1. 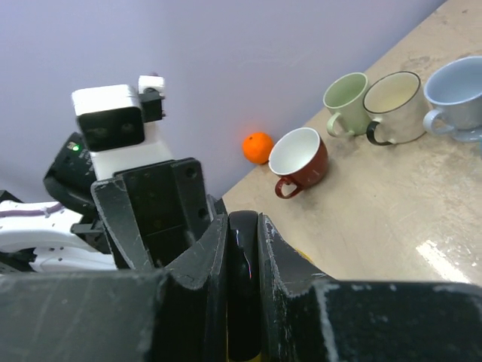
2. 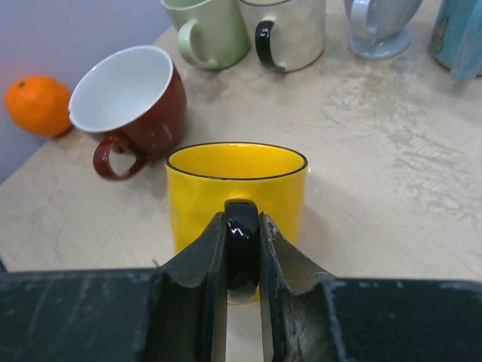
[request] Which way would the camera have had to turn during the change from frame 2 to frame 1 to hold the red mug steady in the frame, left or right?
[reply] Right
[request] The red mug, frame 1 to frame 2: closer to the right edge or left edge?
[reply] Left edge
